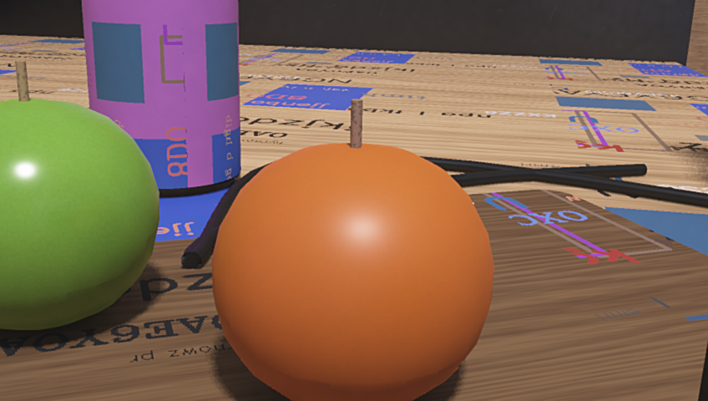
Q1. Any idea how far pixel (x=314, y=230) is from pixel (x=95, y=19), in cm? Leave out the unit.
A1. 21.0

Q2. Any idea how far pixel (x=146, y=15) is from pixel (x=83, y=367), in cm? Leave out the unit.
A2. 16.5

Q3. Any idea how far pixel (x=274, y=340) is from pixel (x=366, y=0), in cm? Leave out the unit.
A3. 94.0

